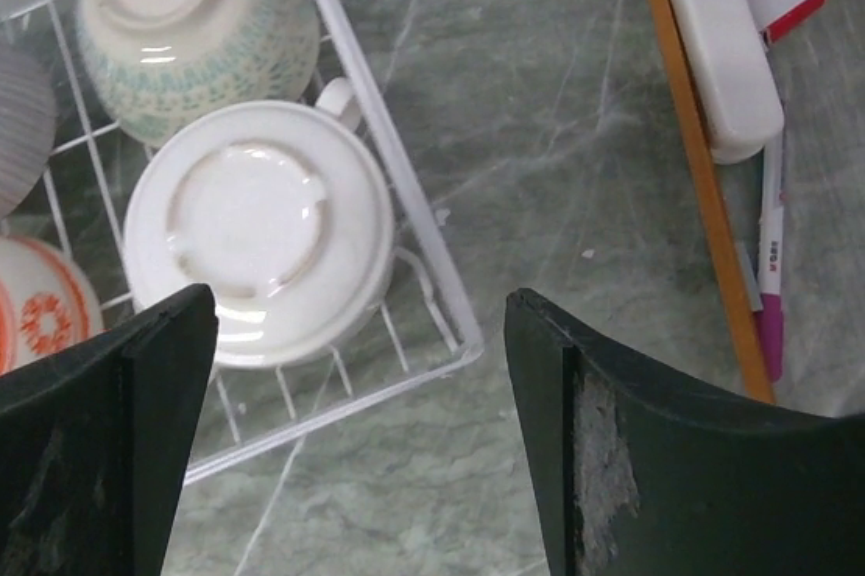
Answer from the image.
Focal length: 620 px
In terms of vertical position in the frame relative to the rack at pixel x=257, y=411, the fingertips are further up.
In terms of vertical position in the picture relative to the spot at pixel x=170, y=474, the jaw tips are further up.
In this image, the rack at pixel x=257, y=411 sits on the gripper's left.
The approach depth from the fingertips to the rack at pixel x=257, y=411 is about 1.6 in.
